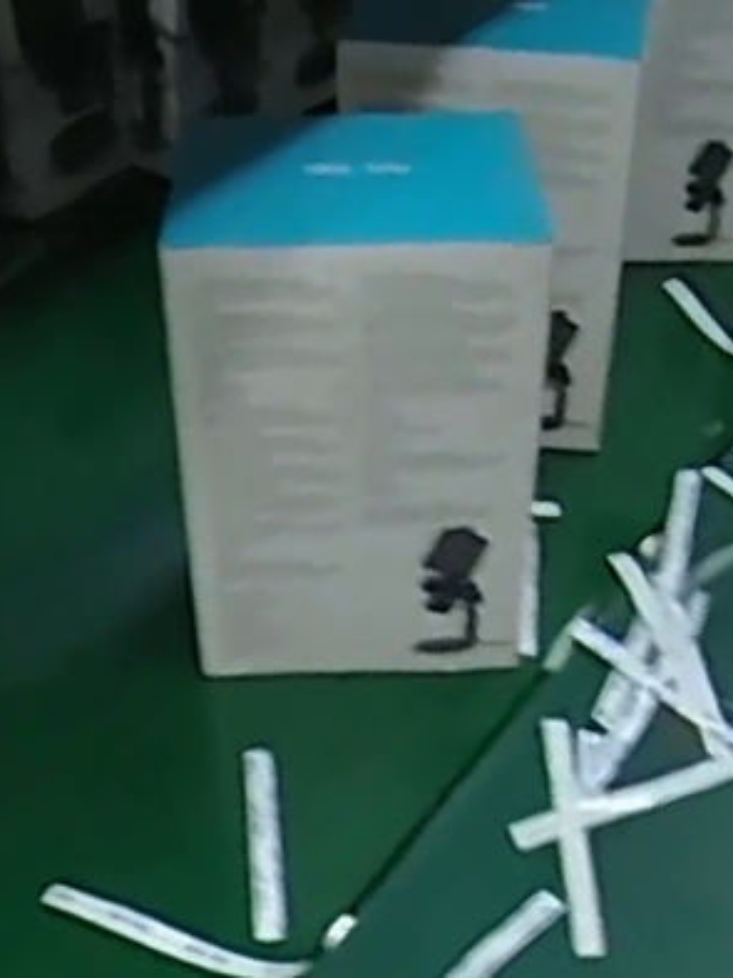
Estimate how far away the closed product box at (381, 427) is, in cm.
62.4
